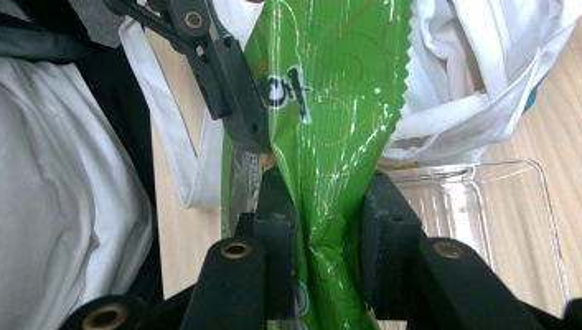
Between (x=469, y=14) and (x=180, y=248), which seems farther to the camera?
(x=180, y=248)

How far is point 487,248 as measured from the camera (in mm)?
287

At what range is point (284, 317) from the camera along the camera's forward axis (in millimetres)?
80

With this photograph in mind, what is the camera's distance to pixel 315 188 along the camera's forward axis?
8.4 centimetres

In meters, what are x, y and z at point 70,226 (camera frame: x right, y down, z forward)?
(-0.204, 0.057, 0.328)

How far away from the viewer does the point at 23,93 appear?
1.119 feet

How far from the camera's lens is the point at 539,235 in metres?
0.29

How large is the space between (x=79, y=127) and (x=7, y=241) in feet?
0.40

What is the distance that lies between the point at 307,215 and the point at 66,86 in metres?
0.39

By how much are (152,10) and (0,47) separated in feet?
1.20

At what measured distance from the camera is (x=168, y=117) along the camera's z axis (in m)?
0.32

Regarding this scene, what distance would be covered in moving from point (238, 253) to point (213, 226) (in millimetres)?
239

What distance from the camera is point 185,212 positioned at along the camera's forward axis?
30.5 cm

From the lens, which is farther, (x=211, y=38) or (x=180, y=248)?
(x=180, y=248)

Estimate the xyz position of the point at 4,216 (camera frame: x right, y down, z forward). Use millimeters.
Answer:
(-228, 41, 282)

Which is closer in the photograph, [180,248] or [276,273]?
[276,273]

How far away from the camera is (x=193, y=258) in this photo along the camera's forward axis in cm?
29.7

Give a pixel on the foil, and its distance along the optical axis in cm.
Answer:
(330, 73), 8.1 cm
